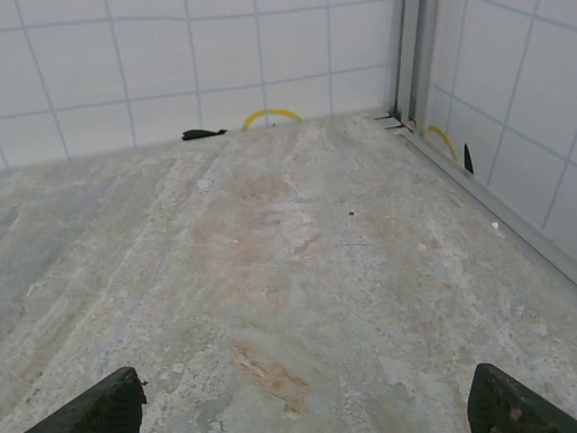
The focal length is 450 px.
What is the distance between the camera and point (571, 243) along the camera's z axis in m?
0.353

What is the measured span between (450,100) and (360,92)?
0.105 meters

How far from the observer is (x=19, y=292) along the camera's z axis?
285mm

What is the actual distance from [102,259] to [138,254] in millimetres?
24

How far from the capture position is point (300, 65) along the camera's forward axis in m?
0.498

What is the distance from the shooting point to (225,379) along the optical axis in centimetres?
22.3

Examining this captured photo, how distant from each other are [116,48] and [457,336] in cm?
40.3

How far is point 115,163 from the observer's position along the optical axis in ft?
1.411

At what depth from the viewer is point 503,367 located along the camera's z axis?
219mm

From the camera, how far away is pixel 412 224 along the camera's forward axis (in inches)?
12.64

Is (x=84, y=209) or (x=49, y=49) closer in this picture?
(x=84, y=209)

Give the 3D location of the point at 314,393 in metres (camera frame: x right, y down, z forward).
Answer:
(0.012, 0.086, 0.213)

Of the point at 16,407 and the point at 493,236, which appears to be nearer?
the point at 16,407

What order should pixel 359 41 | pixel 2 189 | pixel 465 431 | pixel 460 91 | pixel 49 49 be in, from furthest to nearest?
pixel 359 41 > pixel 460 91 > pixel 49 49 > pixel 2 189 > pixel 465 431

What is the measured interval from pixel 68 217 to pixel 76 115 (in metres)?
0.159

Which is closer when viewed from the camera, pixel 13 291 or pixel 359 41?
pixel 13 291

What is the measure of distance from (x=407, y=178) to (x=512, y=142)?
0.366 feet

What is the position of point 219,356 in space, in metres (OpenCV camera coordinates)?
(-0.036, 0.074, 0.235)

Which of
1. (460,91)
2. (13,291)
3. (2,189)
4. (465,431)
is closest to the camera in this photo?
(465,431)

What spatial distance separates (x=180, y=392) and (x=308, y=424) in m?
0.066

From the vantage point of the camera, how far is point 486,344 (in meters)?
0.230

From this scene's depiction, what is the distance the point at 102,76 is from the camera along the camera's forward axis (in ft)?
1.482

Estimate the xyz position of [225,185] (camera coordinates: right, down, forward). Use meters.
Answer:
(-0.054, -0.026, 0.381)
